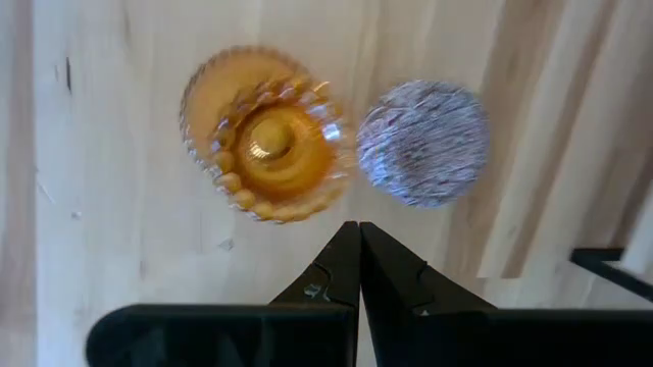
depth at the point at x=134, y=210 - 6.4 inches
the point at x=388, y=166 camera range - 6.1 inches
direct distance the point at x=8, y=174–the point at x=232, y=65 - 4.3 inches
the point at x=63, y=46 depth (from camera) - 5.4 inches
